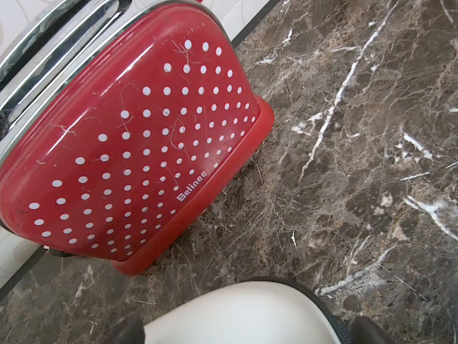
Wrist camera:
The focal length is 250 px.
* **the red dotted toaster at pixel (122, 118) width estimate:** 23 centimetres
